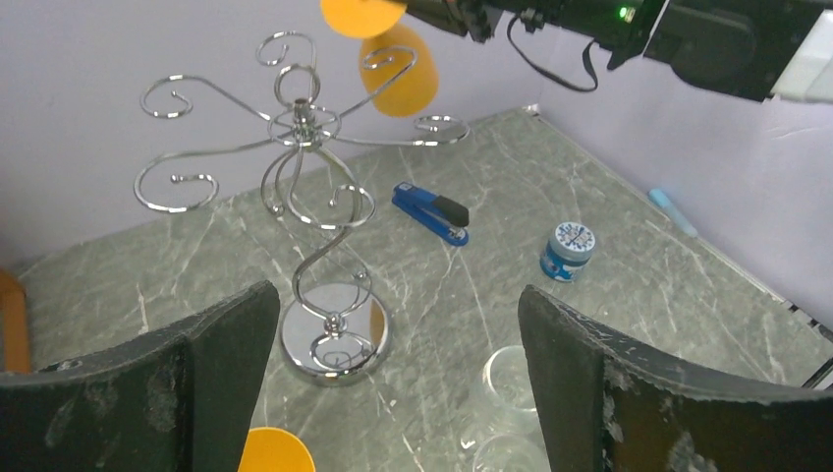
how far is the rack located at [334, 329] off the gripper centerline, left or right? From here, 3.9 in left.
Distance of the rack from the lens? Close to 21.3 in.
